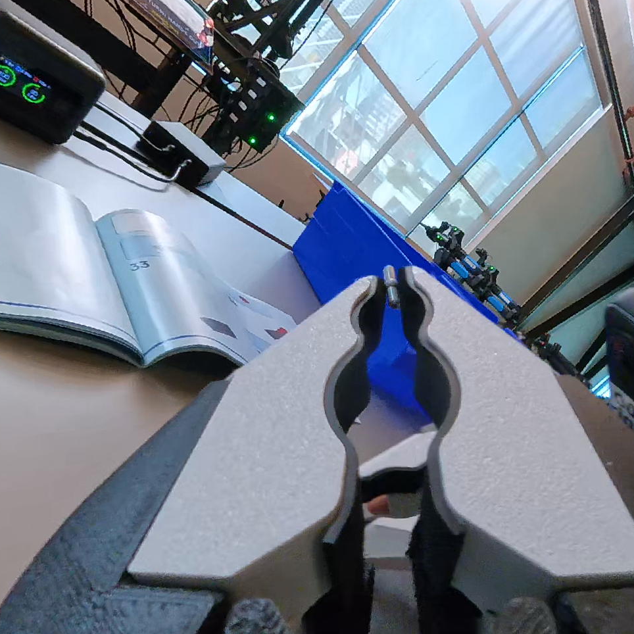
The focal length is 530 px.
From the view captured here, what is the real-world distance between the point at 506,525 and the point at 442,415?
3.4 centimetres

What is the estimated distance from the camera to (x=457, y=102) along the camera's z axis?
3757mm

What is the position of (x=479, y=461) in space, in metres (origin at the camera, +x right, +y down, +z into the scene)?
(0.025, 0.022, 0.076)

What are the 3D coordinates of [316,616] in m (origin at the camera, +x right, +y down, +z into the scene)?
(0.002, 0.115, 0.202)

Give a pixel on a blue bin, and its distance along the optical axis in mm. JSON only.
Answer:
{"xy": [360, 249], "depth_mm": 555}

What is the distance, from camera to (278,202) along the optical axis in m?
3.46

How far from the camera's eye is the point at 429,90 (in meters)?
3.58

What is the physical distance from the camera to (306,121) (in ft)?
10.90

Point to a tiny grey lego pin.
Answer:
(391, 281)

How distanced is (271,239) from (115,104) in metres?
0.21

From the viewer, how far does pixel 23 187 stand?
0.30 metres

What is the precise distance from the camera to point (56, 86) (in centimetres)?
37.9

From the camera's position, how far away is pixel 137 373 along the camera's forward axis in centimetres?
25.7

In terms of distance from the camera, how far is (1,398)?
0.20m

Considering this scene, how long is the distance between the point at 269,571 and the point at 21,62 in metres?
0.39
